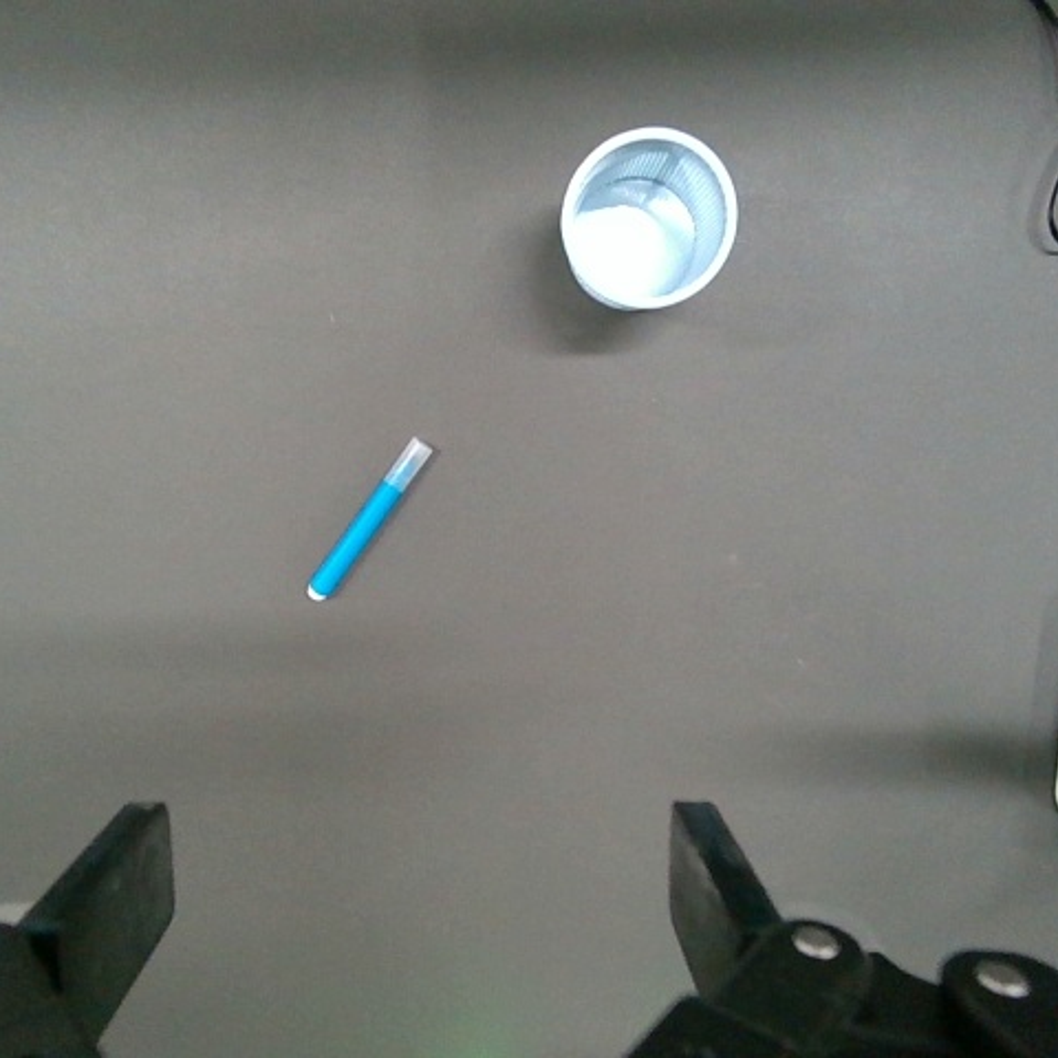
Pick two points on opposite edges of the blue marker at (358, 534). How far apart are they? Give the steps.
Physical size ≈ 13.2 cm
Opposite edges: (312, 599), (424, 443)
Size in pixels = √((424 - 312)² + (599 - 443)²) = 192 px
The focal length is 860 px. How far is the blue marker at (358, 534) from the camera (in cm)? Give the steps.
Depth = focal length × physical size / size in pixels = 860 × 13.2 / 192 = 59.1 cm
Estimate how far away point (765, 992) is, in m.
0.10
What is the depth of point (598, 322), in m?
0.55
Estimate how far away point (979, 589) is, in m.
0.56
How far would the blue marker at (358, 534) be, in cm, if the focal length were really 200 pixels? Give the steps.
Depth = focal length × physical size / size in pixels = 200 × 13.2 / 192 = 13.8 cm
